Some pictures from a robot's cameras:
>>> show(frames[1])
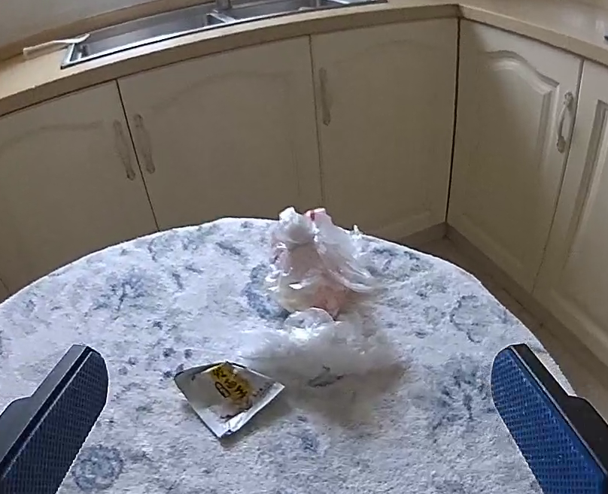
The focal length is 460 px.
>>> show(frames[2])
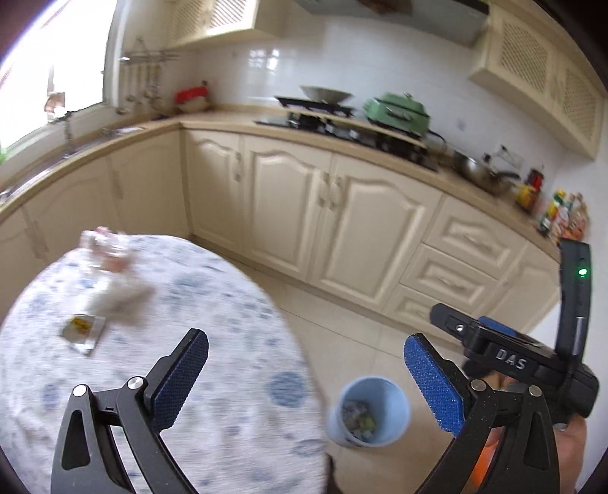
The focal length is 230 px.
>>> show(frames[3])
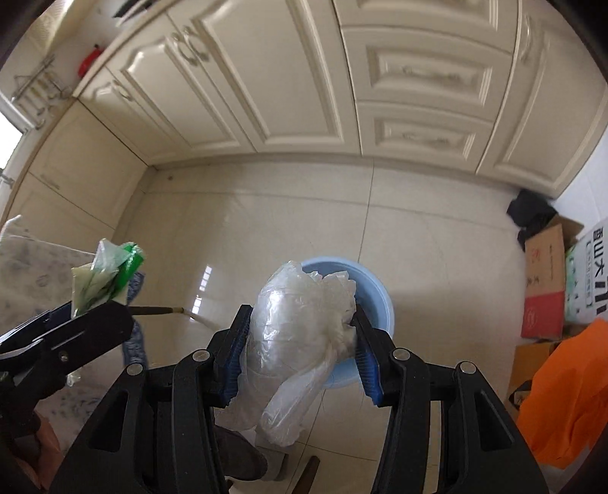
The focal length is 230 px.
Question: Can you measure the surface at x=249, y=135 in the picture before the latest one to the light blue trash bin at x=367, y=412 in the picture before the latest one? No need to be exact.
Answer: 1.22 meters.

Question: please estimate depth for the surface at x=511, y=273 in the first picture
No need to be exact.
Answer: 1.17 meters.

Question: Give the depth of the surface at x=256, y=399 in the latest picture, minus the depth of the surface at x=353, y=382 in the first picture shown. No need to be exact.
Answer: -0.21 meters.

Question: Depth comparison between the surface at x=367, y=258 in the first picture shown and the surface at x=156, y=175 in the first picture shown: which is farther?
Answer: The surface at x=156, y=175 in the first picture shown.

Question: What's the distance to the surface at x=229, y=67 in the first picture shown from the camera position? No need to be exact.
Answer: 0.88 meters.

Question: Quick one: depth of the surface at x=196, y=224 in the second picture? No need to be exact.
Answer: 1.30 meters.

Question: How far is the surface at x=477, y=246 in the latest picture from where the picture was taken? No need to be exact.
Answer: 0.56 meters.

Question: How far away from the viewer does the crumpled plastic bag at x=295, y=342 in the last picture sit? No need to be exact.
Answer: 0.10 meters.

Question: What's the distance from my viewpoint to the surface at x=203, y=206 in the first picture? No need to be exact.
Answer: 1.04 meters.

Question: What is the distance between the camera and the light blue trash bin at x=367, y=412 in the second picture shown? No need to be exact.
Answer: 0.78 meters.

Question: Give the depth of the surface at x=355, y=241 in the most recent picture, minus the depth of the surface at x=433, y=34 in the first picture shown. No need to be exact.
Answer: -0.32 meters.

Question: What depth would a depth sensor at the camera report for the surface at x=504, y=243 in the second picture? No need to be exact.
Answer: 0.68 meters.

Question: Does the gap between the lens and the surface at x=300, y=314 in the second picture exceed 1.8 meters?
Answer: No.

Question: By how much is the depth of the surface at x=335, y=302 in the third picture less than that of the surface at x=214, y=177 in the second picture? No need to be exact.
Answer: 0.94 meters.

